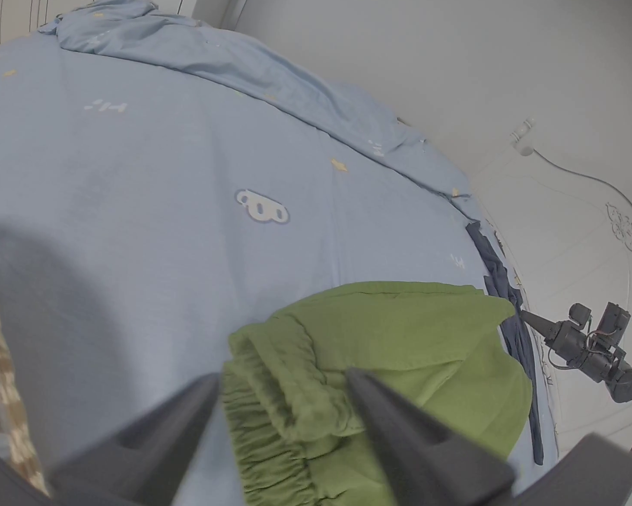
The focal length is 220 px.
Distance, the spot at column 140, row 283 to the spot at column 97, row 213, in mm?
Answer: ~64 mm
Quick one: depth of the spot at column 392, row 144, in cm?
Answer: ~48.5 cm
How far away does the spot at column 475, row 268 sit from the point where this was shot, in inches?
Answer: ~19.3 in
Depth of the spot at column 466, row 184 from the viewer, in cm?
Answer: ~70.7 cm
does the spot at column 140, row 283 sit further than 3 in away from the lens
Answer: yes
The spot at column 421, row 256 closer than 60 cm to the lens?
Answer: yes
